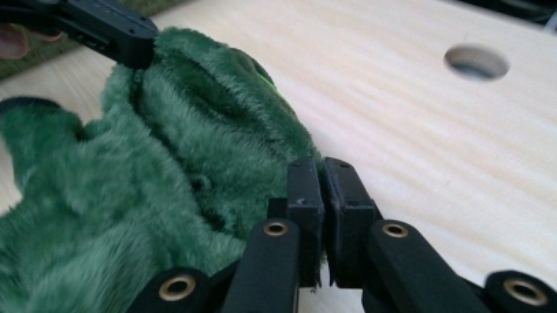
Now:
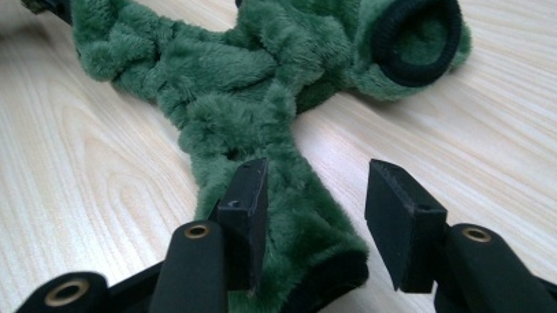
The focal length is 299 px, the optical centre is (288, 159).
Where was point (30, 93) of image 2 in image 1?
out of view
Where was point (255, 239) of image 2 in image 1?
on the gripper
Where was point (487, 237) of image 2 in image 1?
on the gripper
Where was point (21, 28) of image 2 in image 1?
out of view
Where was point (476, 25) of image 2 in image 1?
hidden
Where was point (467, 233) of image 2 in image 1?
on the gripper
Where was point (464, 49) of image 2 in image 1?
hidden
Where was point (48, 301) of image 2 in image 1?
on the gripper
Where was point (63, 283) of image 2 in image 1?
on the gripper
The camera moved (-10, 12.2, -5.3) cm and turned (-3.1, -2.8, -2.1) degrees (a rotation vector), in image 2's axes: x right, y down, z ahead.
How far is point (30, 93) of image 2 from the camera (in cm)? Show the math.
Match in image 1: out of view, so can't triangulate
Depth by eye ≈ 22.2 cm
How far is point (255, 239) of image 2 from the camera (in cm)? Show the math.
Match in image 1: it moves with the camera, so can't triangulate
Depth by eye ≈ 7.5 cm
